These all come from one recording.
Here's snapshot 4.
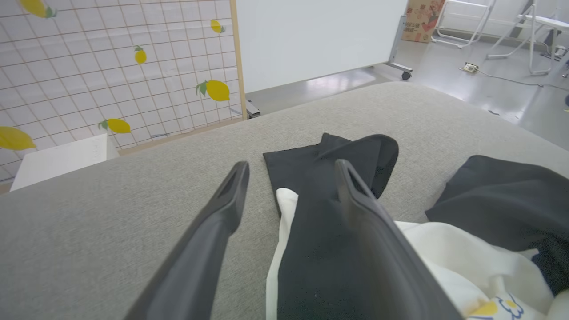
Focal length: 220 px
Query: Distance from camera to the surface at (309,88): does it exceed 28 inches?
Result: yes
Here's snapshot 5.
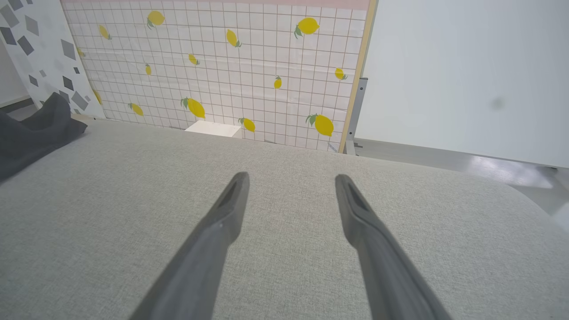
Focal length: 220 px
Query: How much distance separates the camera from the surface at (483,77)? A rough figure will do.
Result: about 31 inches
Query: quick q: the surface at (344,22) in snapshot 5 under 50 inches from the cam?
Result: yes
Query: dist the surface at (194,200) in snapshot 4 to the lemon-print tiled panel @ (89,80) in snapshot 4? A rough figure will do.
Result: about 23 inches
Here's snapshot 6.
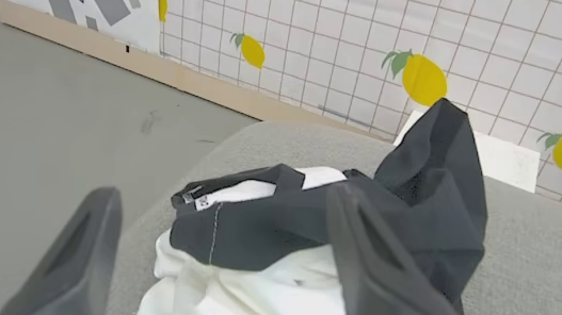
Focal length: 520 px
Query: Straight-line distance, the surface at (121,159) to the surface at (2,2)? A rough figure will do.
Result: about 25 inches
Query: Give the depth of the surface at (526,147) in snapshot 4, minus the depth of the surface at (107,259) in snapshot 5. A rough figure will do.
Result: 4 inches
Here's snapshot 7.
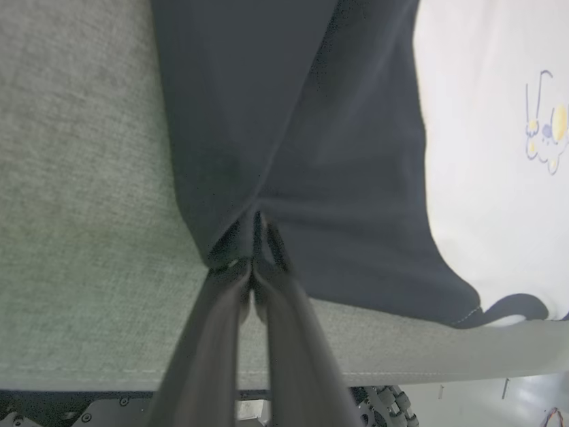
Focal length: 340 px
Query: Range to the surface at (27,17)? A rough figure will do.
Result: about 3 inches
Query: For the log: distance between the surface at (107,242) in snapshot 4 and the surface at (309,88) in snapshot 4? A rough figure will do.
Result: about 46 inches
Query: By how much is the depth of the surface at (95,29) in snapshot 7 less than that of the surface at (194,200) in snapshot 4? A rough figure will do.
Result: 5 inches
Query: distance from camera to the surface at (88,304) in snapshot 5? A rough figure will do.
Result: about 7 inches
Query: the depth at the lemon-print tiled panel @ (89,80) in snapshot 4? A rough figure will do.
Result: about 22 inches
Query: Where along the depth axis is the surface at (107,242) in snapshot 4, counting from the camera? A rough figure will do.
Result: about 7 inches
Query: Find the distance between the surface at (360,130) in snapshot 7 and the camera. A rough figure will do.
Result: about 6 inches
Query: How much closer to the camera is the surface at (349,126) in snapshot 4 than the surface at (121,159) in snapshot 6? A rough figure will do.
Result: 26 inches
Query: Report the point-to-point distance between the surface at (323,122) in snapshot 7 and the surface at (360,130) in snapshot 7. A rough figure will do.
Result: about 1 inch
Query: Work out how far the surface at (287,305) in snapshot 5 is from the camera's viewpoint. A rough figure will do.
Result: about 8 inches
